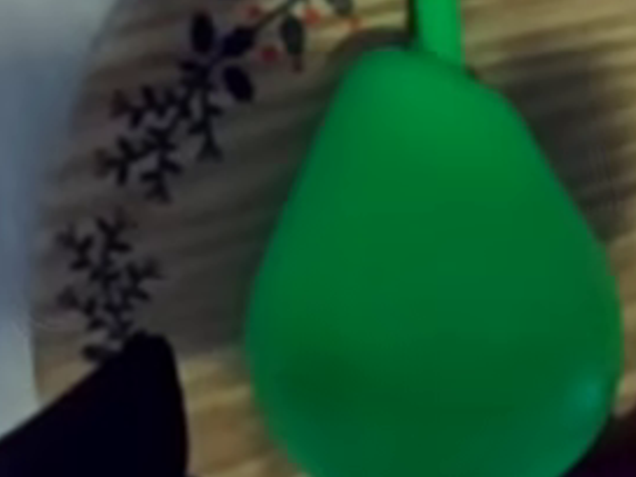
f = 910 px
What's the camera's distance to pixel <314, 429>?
6.3 inches.

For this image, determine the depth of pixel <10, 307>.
8.1 inches.

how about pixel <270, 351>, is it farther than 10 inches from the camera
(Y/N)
N.

